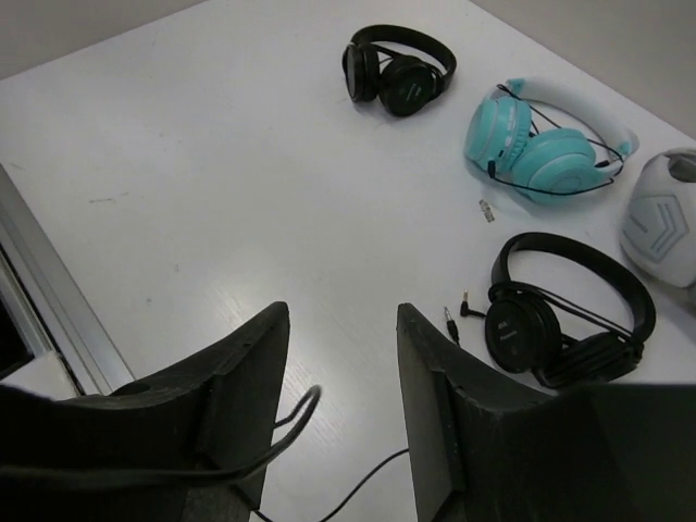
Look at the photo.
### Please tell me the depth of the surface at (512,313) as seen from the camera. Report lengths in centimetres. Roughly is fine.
Around 36cm.

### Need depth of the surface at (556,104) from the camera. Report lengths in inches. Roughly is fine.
Around 22in.

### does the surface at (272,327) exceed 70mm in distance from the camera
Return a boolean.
True

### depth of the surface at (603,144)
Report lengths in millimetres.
Around 536mm.

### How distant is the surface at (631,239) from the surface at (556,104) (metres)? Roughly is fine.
Around 0.23m.

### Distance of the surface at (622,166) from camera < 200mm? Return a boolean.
False

